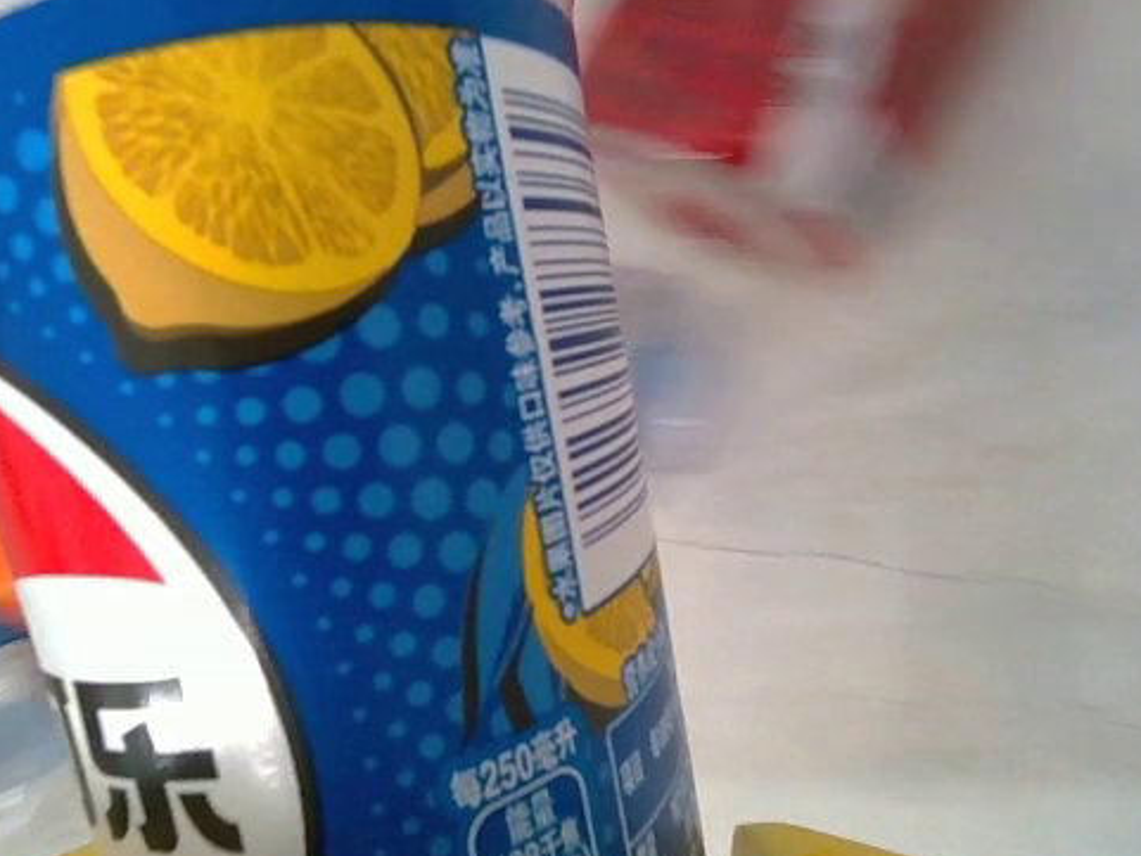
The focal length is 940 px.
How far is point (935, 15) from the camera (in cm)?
20.7
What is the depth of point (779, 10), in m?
0.161
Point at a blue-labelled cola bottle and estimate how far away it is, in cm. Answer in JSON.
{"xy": [297, 489], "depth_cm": 5.2}
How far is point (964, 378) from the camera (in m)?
0.195
